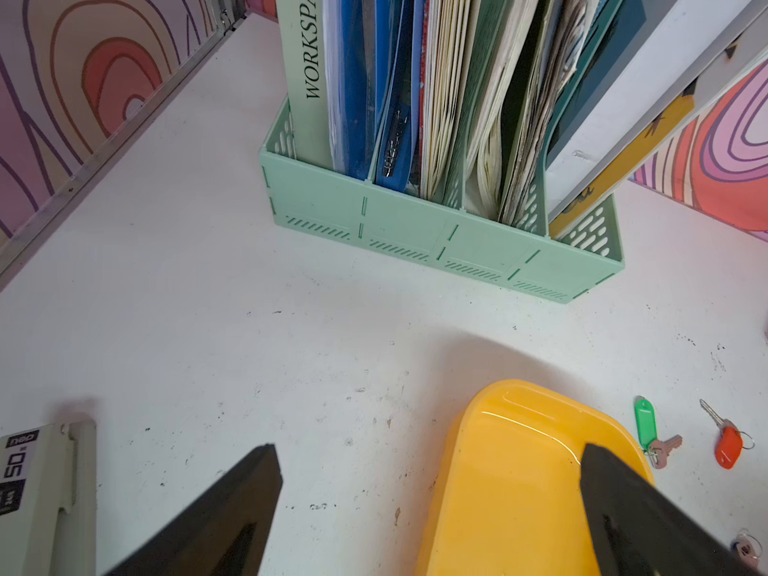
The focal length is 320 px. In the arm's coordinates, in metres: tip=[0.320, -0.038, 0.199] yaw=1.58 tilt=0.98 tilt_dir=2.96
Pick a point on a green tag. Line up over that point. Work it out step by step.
Green tag: at (644, 411)
Spot straight below the gripper: (360, 465)
Error right in the image ≈ 0.293 m
Error up in the image ≈ 0.046 m
Image right, in the arm's axes = (cos(yaw), sin(yaw)) = (cos(1.58), sin(1.58)) = (-0.009, 1.000)
Image up, in the arm's axes = (-sin(yaw), cos(yaw)) = (-1.000, -0.009)
Move = error right · image right + error up · image up = 0.293 · (-0.009, 1.000) + 0.046 · (-1.000, -0.009) = (-0.049, 0.293) m
Target = tip + move = (0.320, -0.038) + (-0.049, 0.293) = (0.271, 0.255) m
Length of the move = √((-0.049)² + 0.293²) = 0.297 m
Already lined up (within 0.02 m)? 0.297 ≥ 0.02, so no
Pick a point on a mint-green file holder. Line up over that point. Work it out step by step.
Mint-green file holder: at (328, 205)
Spot straight below the gripper: (360, 465)
Error right in the image ≈ -0.050 m
Error up in the image ≈ 0.183 m
Image right, in the arm's axes = (cos(yaw), sin(yaw)) = (cos(1.58), sin(1.58)) = (-0.009, 1.000)
Image up, in the arm's axes = (-sin(yaw), cos(yaw)) = (-1.000, -0.009)
Move = error right · image right + error up · image up = -0.050 · (-0.009, 1.000) + 0.183 · (-1.000, -0.009) = (-0.183, -0.052) m
Target = tip + move = (0.320, -0.038) + (-0.183, -0.052) = (0.137, -0.090) m
Length of the move = √((-0.183)² + (-0.052)²) = 0.190 m
Already lined up (within 0.02 m)? 0.190 ≥ 0.02, so no
